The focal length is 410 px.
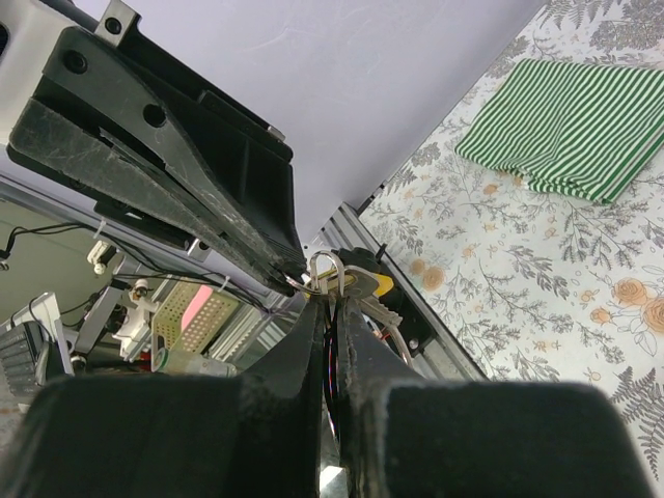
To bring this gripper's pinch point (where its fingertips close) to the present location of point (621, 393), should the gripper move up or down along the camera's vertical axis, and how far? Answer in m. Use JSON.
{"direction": "down", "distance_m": 0.119}

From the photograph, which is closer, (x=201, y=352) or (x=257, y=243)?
(x=257, y=243)

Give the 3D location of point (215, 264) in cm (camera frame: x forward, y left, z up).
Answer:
(84.4, 25.0, -2.2)

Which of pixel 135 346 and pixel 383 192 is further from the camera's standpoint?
pixel 135 346

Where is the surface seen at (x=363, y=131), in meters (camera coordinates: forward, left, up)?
(0.807, -0.056, 0.243)

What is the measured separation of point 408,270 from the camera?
0.666 meters

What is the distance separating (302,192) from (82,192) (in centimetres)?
67.4

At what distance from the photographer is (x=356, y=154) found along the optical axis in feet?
2.720

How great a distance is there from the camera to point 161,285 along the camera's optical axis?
50.29 inches

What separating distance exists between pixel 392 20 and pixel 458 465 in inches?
31.80

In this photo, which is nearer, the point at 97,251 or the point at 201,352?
the point at 201,352

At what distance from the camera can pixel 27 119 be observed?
0.149 m

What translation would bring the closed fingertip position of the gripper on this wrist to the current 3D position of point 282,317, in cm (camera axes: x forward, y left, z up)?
(73.5, 11.4, -12.1)

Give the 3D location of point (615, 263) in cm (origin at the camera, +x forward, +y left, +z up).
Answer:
(44.9, -31.3, -1.0)

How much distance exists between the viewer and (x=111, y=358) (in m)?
1.516

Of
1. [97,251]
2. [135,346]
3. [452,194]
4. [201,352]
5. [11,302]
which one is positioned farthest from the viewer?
[11,302]

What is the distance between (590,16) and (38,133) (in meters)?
0.767

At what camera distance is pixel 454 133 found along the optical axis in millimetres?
729

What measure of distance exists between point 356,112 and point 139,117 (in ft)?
2.228

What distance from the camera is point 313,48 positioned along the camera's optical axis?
69.4cm

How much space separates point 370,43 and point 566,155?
39.4cm

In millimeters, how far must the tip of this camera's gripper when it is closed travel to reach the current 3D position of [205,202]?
60

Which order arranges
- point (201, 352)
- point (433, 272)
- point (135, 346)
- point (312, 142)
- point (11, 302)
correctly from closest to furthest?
point (433, 272) → point (312, 142) → point (201, 352) → point (135, 346) → point (11, 302)

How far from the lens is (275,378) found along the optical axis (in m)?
0.076

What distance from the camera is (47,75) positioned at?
14.4 centimetres

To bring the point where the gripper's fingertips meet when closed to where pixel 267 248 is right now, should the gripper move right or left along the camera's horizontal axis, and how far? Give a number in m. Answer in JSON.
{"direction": "left", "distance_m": 0.023}

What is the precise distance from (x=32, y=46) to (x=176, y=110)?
58mm
